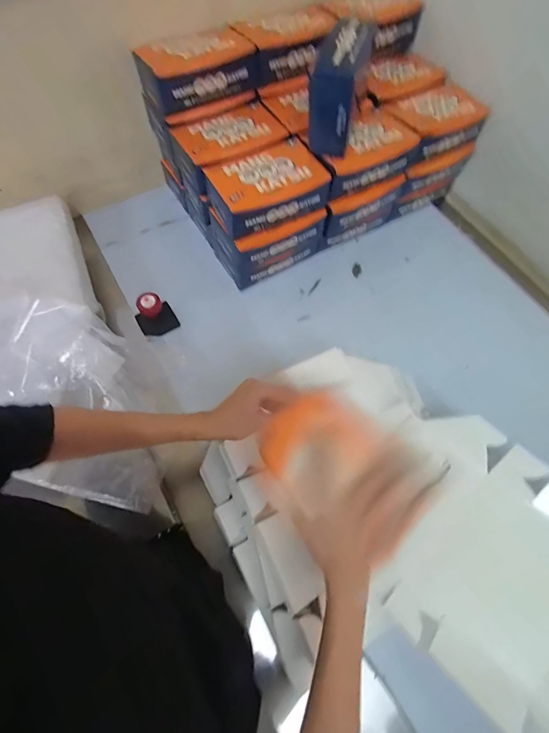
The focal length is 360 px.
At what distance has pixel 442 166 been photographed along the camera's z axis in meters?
0.68

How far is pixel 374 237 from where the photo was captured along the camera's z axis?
745mm

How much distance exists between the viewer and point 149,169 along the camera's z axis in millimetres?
761

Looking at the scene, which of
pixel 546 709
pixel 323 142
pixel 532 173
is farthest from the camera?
pixel 532 173

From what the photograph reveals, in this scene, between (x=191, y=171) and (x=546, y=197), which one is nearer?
(x=191, y=171)

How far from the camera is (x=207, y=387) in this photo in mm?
631

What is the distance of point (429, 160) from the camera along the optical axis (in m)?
0.66

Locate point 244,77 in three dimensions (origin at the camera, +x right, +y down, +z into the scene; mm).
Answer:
(-51, -482, 598)

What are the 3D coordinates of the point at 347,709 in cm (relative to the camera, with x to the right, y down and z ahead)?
(6.2, 29.0, 30.3)

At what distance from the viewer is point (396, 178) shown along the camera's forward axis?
656mm

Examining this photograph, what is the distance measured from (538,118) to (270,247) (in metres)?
0.73

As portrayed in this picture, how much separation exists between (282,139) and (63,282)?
0.46 metres

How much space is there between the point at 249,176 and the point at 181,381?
1.147 feet

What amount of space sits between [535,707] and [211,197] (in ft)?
2.60

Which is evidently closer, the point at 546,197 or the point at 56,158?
the point at 56,158

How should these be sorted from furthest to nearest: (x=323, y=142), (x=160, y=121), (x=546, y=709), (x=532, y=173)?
(x=532, y=173) → (x=160, y=121) → (x=323, y=142) → (x=546, y=709)

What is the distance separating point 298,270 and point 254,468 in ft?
1.29

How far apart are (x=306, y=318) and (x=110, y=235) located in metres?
0.44

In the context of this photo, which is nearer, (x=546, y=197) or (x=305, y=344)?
(x=305, y=344)

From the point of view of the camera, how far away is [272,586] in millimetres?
458

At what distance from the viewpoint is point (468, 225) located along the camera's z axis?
0.82 meters

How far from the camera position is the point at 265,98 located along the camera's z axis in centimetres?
64.8

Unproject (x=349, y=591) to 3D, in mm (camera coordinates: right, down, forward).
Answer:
(77, 231, 367)
